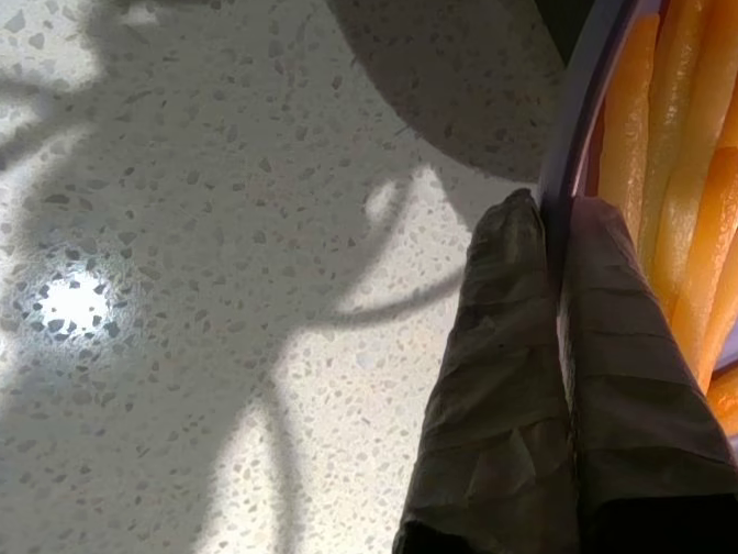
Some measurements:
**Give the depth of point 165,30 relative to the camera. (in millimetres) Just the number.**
180

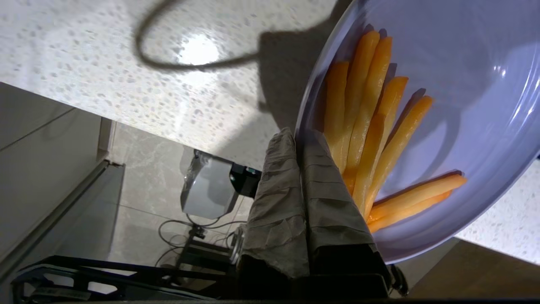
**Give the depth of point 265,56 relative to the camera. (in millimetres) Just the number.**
181

